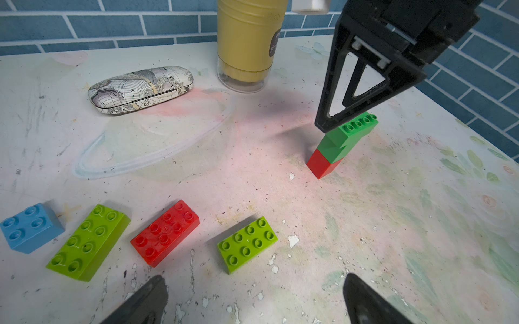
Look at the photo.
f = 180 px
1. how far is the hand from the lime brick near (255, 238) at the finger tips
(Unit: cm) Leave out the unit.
11.3
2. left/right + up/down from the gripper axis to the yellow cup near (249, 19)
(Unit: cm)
left by 0.6, then up by 15.8
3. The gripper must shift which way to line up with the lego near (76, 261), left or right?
left
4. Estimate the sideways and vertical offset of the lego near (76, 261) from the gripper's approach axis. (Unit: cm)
left by 16.4, then down by 5.5
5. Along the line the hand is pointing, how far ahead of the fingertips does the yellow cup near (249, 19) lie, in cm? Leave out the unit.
27.7
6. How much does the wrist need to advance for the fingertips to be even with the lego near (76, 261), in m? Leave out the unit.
0.053
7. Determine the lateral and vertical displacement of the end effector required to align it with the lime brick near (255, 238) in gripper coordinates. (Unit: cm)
right by 0.1, then down by 6.7
